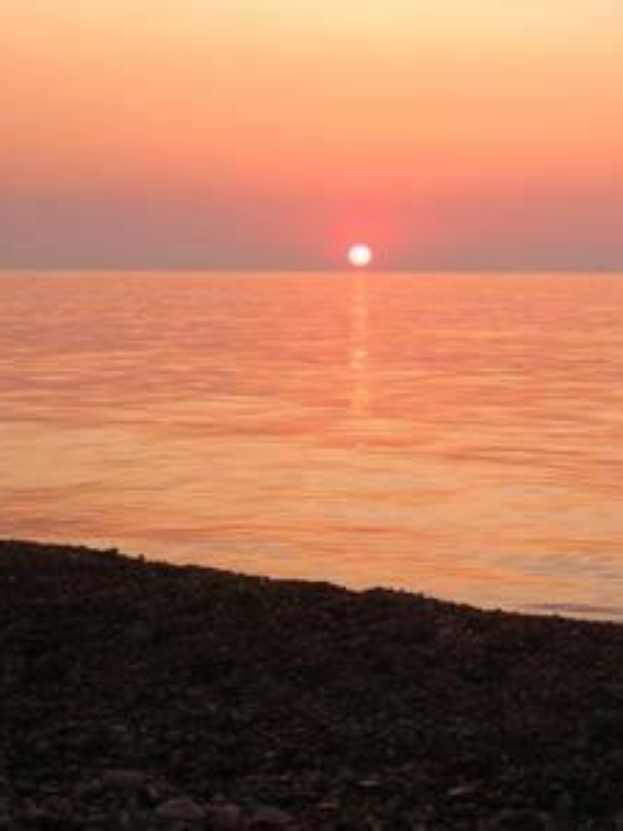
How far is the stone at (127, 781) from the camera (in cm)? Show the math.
Endpoints: (102, 778), (147, 781)
Physical span ~ 34.2 cm
Span in the image = sqrt((147 - 102)**2 + (781 - 778)**2) = 45 px
Focal length ~ 1400 px
Distance from the camera = focal length * physical span / span in the image = 1400 * 34.2 / 45 = 1064.0 cm
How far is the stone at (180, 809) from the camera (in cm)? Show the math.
Endpoints: (155, 808), (205, 813)
Physical span ~ 35.5 cm
Span in the image = sqrt((205 - 155)**2 + (813 - 808)**2) = 50 px
Distance from the camera = focal length * physical span / span in the image = 1400 * 35.5 / 50 = 994.0 cm
